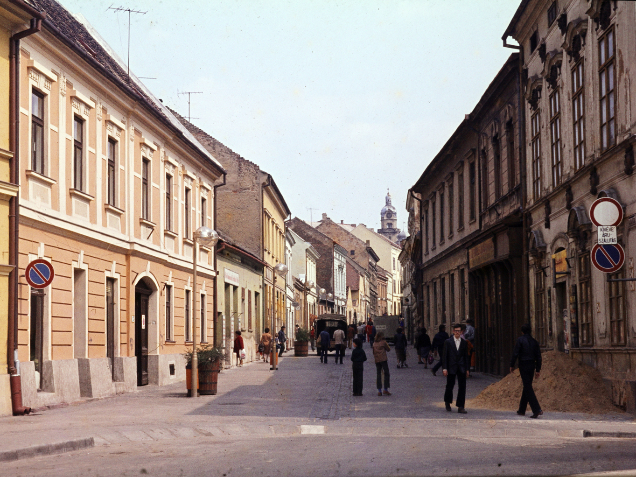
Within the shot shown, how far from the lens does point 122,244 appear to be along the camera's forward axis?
22.1 m

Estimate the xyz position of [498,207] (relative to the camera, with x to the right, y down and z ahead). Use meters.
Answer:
(5.29, -0.90, 25.70)

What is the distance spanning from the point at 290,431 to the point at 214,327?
19.5 metres

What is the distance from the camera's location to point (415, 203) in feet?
209

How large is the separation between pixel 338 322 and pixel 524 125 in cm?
3276

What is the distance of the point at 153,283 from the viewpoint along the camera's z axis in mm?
24769

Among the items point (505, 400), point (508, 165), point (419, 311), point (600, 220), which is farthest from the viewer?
point (419, 311)

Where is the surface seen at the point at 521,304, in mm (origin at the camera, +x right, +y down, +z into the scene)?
(5394, 1734, 23197)

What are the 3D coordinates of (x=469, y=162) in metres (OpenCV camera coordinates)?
(5.31, -2.65, 30.70)

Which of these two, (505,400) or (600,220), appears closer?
(600,220)

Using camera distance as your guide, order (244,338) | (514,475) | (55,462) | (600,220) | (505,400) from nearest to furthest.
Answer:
(514,475)
(55,462)
(600,220)
(505,400)
(244,338)

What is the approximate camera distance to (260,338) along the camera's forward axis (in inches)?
1750

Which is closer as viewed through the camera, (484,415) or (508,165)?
(484,415)

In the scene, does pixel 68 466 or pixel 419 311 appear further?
pixel 419 311

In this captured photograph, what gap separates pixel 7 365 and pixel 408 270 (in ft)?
215

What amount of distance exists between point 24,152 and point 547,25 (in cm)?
1180

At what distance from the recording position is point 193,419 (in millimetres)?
14883

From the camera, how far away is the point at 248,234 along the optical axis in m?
44.7

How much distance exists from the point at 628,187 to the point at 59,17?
46.0ft

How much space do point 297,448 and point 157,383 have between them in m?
14.2

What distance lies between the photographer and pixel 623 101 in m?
14.7

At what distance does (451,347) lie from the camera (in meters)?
16.3

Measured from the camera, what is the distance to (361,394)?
2054 centimetres
